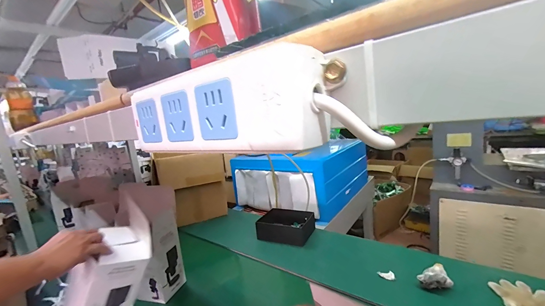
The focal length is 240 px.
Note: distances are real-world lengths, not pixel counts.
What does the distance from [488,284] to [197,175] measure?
1.365m

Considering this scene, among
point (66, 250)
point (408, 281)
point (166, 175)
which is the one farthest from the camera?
point (166, 175)

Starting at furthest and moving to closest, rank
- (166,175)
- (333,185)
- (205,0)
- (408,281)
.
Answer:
(333,185), (166,175), (408,281), (205,0)

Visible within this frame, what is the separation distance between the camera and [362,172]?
2046 millimetres

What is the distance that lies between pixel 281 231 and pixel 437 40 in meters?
1.082

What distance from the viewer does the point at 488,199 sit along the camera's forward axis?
147.7 centimetres

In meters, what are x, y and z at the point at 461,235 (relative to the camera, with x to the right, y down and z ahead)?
(1.236, 0.540, 1.586)

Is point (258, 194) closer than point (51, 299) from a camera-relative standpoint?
No

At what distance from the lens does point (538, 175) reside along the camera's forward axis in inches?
52.43

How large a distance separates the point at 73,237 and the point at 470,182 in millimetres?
2022

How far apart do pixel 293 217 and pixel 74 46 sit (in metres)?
1.082

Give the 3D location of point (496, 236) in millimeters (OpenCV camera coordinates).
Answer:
(1335, 500, 1450)

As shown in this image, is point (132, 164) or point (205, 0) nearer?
point (205, 0)

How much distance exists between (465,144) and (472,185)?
0.271 meters

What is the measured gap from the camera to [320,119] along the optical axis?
0.121 meters

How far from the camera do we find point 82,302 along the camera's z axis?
570 millimetres

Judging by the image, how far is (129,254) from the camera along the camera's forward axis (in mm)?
606

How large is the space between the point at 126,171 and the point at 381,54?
6.204ft

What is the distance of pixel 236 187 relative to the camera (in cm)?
187.4

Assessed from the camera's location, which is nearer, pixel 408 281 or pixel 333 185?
pixel 408 281

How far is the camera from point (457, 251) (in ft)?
5.285

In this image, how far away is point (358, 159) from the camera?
76.12 inches

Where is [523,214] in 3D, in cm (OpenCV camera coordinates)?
(144.9, 35.7, 140.4)
